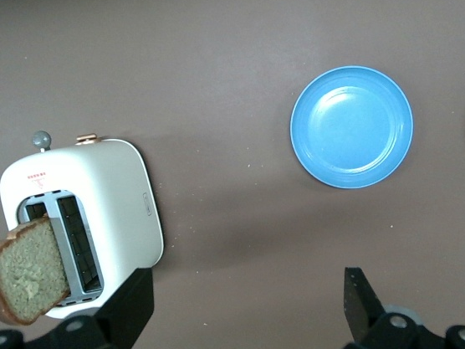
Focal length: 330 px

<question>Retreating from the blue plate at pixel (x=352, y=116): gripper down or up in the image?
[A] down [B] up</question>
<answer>A</answer>
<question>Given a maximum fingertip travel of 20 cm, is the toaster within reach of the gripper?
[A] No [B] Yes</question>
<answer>A</answer>
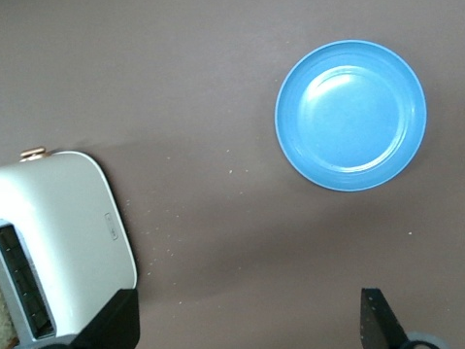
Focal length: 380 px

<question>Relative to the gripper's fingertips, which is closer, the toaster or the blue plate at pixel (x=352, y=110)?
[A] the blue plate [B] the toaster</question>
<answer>B</answer>
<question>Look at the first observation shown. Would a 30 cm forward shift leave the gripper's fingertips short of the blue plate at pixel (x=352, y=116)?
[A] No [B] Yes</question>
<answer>B</answer>
